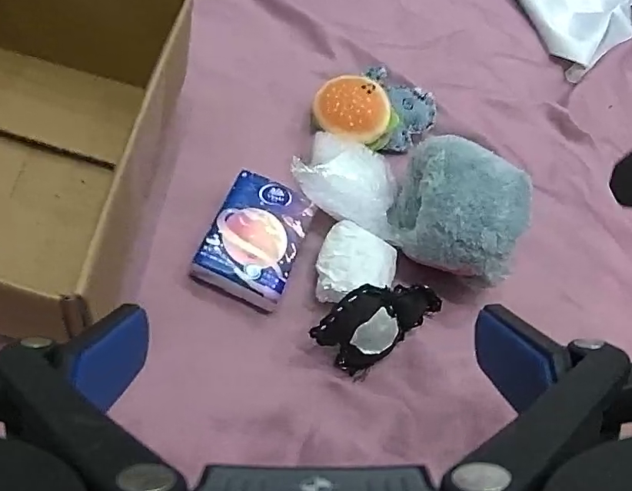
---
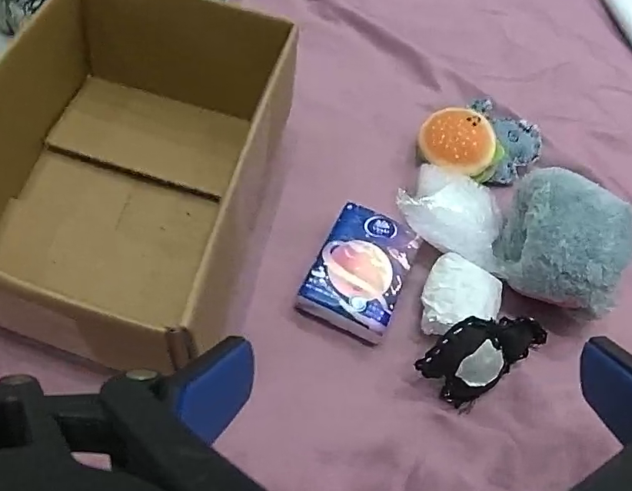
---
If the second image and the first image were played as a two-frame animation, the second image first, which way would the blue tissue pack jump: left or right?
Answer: Left.
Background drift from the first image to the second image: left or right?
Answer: Right.
